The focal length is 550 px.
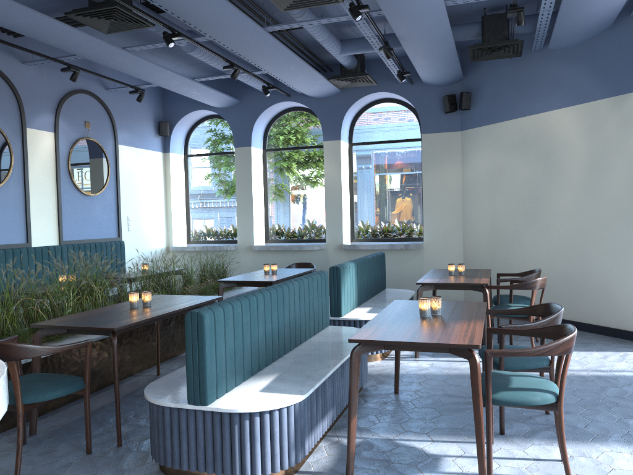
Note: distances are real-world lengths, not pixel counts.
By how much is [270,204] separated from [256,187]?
1.45ft

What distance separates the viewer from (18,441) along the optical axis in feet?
10.1

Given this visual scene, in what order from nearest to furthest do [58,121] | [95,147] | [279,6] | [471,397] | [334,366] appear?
[334,366] → [471,397] → [279,6] → [58,121] → [95,147]

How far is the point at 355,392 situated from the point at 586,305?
15.0 feet

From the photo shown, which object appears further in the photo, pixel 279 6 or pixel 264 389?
pixel 279 6

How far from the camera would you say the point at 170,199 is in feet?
32.5

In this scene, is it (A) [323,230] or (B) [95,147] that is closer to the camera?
(B) [95,147]

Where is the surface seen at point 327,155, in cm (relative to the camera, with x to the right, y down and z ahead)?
(18, -134, 895)

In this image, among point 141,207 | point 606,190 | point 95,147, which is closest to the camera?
point 606,190

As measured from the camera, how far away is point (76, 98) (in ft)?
25.8

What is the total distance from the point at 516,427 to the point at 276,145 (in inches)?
279

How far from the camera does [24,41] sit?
7.01 m

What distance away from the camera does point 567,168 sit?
664 cm

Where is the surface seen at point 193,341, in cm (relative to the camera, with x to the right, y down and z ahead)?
(-64, 54, 288)

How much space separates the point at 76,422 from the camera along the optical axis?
3.95 m

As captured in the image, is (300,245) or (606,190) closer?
(606,190)

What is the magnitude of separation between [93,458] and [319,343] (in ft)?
5.72

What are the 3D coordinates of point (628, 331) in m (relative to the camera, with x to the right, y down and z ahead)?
(3.42, 1.02, 6.00)

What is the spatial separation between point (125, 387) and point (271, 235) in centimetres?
535

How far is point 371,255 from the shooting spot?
6.72 meters

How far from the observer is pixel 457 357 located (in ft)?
17.9

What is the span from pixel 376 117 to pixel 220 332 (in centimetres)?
684

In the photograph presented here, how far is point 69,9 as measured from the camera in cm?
632
